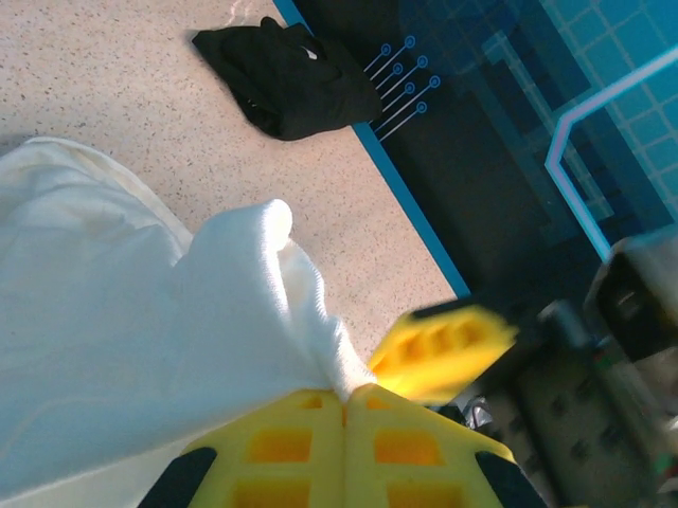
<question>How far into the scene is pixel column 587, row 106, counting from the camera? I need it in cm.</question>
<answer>about 52.9 centimetres</answer>
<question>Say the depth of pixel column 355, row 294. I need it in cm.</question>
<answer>about 52.1 centimetres</answer>
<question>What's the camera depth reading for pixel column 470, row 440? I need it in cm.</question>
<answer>about 6.6 centimetres</answer>
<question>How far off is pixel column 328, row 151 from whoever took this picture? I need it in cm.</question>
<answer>about 60.3 centimetres</answer>
